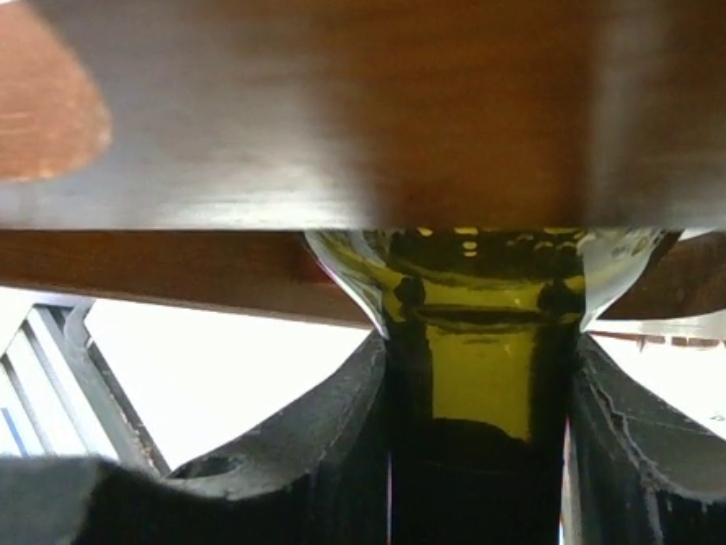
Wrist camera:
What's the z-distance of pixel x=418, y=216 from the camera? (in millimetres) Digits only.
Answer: 85
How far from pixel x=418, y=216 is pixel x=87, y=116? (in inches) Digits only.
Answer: 1.4
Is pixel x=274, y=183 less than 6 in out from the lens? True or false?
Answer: True.
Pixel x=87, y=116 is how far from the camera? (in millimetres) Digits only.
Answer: 71
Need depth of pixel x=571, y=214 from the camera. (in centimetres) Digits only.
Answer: 7.8
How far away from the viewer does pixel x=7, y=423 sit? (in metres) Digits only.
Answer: 0.517
